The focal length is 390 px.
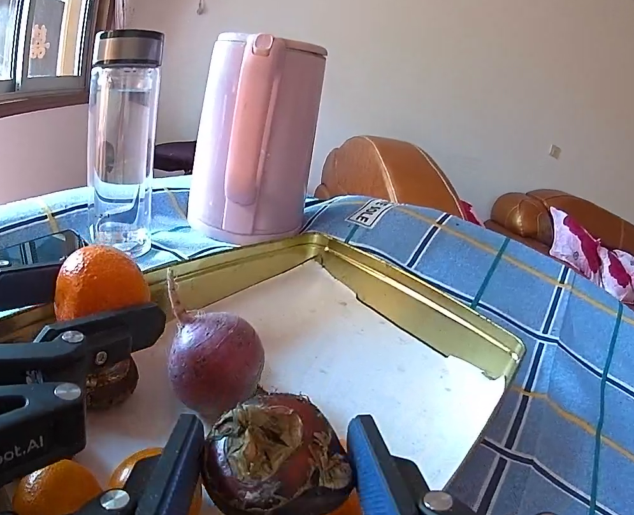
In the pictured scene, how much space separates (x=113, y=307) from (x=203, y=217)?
29.5 centimetres

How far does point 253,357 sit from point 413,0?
8.613 ft

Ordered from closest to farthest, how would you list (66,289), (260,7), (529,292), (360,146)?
(66,289)
(529,292)
(360,146)
(260,7)

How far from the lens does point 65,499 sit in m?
0.090

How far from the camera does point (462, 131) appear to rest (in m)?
2.398

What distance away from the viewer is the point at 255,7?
2048 millimetres

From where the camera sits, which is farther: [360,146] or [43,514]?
[360,146]

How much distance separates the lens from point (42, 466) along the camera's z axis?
6.7cm

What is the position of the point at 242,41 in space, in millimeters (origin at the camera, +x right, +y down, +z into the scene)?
(-66, -217, 340)

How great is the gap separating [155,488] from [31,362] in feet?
0.167

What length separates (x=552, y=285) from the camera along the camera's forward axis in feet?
1.197

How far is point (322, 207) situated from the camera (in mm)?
518

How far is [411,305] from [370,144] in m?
1.274

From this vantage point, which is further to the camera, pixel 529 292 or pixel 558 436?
pixel 529 292

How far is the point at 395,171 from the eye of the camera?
4.337ft

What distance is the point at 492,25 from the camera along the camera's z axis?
210.2cm

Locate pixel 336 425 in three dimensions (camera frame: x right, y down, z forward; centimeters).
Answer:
(1.2, 8.9, 19.6)

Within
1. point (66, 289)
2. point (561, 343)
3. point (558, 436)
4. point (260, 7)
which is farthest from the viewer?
point (260, 7)

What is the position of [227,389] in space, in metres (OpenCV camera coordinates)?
(-0.040, 0.059, 0.166)

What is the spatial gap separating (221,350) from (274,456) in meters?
0.083

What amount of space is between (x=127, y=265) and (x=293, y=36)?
2425mm

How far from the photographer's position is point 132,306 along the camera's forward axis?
0.442ft
